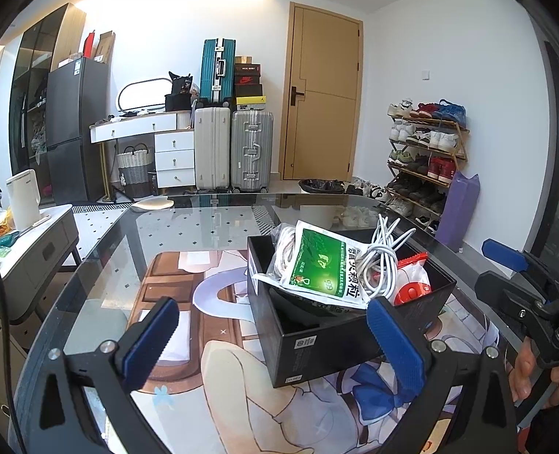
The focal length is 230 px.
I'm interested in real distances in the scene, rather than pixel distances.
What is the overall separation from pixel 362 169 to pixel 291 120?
993mm

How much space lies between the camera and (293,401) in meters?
0.131

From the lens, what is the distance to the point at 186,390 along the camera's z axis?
127 mm

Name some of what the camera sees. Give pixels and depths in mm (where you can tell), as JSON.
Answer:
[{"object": "printed desk mat", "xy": [187, 282], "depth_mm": 245}, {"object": "glass table", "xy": [201, 223]}, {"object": "white kettle", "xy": [22, 199]}, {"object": "black box", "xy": [330, 340], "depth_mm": 126}, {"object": "shoe rack", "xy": [426, 154], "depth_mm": 1393}, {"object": "red cap", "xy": [410, 291], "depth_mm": 177}]

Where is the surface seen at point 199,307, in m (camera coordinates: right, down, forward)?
(-0.083, 0.083, 0.212)

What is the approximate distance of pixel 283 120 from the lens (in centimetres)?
220.8

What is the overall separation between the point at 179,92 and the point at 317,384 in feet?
6.572

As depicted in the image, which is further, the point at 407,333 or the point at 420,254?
the point at 420,254

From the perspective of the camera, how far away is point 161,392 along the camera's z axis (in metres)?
0.119

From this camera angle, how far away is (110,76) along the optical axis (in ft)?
4.675

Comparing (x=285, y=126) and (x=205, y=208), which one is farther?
(x=285, y=126)

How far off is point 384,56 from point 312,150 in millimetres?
1420

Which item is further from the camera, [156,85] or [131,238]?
[156,85]

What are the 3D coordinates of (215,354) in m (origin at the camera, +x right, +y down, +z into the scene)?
(-0.054, 0.108, 0.164)

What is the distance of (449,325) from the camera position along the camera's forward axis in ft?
0.642

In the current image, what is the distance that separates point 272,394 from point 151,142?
2.093 metres

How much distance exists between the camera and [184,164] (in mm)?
1733

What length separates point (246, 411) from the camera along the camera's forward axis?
0.392 feet
